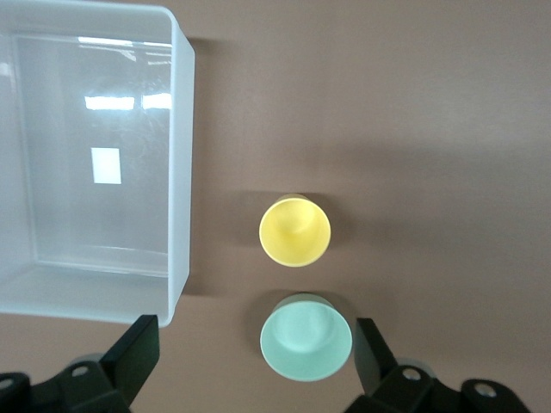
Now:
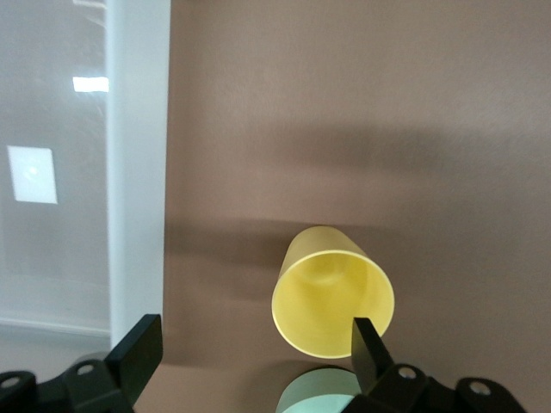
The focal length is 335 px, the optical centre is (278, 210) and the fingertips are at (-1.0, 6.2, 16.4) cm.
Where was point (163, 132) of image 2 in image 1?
[190, 136]
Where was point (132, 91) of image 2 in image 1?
[179, 113]
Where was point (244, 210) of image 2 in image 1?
[243, 184]
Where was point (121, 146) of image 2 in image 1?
[175, 143]
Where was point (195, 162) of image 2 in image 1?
[210, 153]
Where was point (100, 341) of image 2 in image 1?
[157, 280]
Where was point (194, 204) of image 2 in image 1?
[209, 180]
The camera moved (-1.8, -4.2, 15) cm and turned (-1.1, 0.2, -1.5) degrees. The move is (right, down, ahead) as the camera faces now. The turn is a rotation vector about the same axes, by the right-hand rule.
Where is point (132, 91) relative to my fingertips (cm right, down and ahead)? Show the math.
In image 1: (179, 113)
Lens distortion: small
Corrected for the turn = (179, 113) rotated by (1.1, -0.2, 1.5) degrees = (180, 103)
Disparity in x = 180 − 132 = 48 px
Pixels from centre = 180 − 278 = -98 px
Depth = (focal length × move right − pixels from centre × move ahead) / disparity = (335 × (-1.8) − (-98) × 15) / 48 = (-603 − (-1470)) / 48 = 867 / 48 = 18.1 cm
Right of the camera = (x − centre x) × depth / focal length = (132 − 278) × 18.1 / 335 = -7.9 cm
Down from the camera = (y − centre y) × depth / focal length = (91 − 210) × 18.1 / 335 = -6.4 cm
Offset = (right, down, depth) − fingertips = (-7.9, -6.4, 18.1) − (-1.0, 6.2, 16.4) = (-6.9, -12.6, 1.7) cm
If I closed now, would that point be between the fingertips? no
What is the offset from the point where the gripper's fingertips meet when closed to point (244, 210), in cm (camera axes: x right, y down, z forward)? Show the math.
In image 1: (243, 184)
Lens distortion: small
Corrected for the turn = (243, 184) rotated by (1.1, -0.2, 1.5) degrees = (243, 177)
Disparity in y = 177 − 210 = -33 px
Pixels from centre = 177 − 210 = -33 px
Depth = (focal length × move down − pixels from centre × move ahead) / disparity = (335 × (-4.2) − (-33) × 15) / (-33) = (-1407 − (-495)) / (-33) = -912 / (-33) = 27.6 cm
Right of the camera = (x − centre x) × depth / focal length = (244 − 278) × 27.6 / 335 = -2.8 cm
Down from the camera = (y − centre y) × depth / focal length = (210 − 210) × 27.6 / 335 = 0.0 cm
Offset = (right, down, depth) − fingertips = (-2.8, 0.0, 27.6) − (-1.0, 6.2, 16.4) = (-1.8, -6.2, 11.2) cm
If I closed now, would that point be between the fingertips? no
